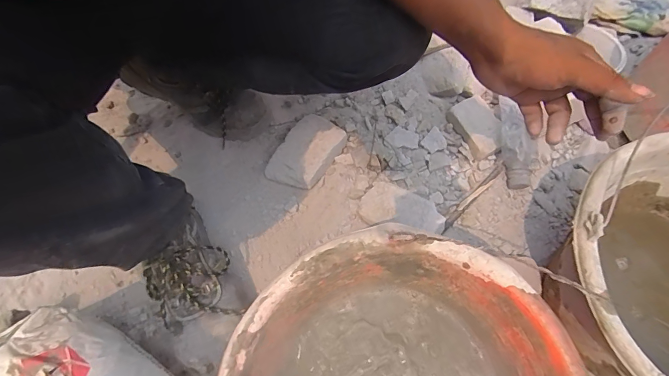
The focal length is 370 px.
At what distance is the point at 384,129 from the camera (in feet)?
2.08

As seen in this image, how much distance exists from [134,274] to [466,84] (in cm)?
61.1

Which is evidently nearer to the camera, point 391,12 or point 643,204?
point 391,12

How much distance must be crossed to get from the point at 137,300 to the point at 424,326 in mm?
392

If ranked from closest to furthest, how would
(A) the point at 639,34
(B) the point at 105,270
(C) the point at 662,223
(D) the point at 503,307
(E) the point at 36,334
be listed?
(D) the point at 503,307 → (E) the point at 36,334 → (C) the point at 662,223 → (B) the point at 105,270 → (A) the point at 639,34

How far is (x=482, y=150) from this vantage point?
0.60 m

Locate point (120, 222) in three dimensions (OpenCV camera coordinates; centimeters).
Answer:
(-16.2, 2.6, 28.2)

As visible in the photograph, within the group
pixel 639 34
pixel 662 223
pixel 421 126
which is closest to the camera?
pixel 662 223

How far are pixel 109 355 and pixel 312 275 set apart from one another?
0.822ft

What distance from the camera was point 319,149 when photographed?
575 mm

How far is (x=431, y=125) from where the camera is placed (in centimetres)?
62.8

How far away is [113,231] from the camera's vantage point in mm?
279

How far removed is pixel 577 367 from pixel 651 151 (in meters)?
0.26

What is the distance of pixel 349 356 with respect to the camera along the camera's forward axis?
392 mm

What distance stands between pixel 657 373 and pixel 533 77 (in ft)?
0.83

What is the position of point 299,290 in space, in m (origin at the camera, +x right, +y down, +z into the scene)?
(-0.033, 0.095, 0.345)

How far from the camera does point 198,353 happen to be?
0.44 meters

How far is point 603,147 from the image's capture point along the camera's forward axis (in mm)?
607

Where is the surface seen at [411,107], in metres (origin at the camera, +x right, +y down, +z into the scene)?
(0.135, -0.140, 0.648)

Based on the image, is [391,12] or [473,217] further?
[473,217]

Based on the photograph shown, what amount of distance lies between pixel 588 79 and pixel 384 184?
1.032ft

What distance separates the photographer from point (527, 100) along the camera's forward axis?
1.251 feet

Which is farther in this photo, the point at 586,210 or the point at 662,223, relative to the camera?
the point at 662,223
